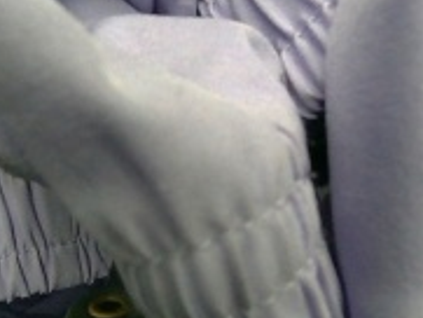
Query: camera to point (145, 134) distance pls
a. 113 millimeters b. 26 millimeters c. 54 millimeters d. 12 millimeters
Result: c
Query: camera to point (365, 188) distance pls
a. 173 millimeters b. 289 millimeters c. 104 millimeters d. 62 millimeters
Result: d
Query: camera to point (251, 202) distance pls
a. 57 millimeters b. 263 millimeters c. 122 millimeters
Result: a
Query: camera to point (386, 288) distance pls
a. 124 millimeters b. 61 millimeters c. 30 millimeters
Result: b
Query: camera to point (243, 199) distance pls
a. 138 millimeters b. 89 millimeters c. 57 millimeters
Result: c
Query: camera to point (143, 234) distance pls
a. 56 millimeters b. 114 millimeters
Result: a
